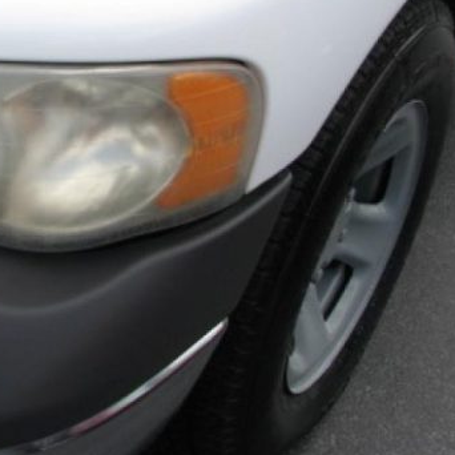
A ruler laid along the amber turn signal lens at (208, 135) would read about 0.5 feet.
